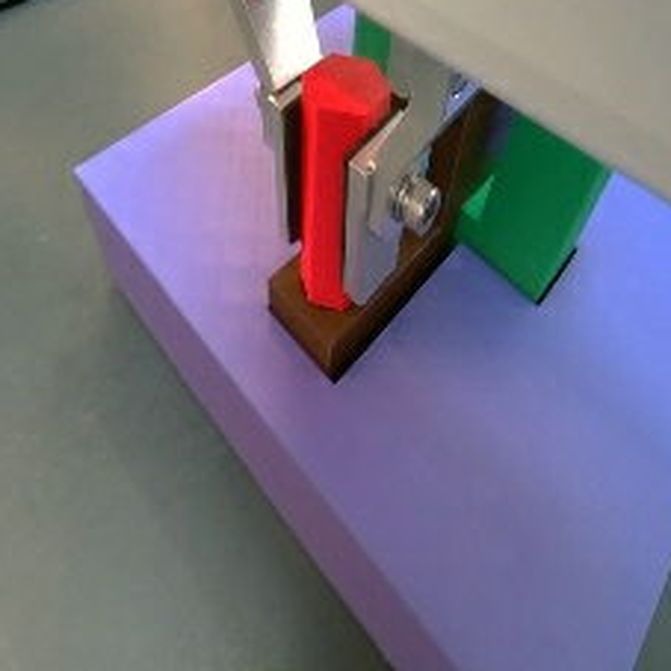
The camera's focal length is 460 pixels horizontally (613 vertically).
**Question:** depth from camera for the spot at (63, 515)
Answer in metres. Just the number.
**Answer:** 0.177

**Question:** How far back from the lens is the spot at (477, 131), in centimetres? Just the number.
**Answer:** 15.7

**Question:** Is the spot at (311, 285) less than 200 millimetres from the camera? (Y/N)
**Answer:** Y

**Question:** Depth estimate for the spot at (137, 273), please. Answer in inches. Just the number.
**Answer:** 7.3

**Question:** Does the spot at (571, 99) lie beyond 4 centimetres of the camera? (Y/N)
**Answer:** Y

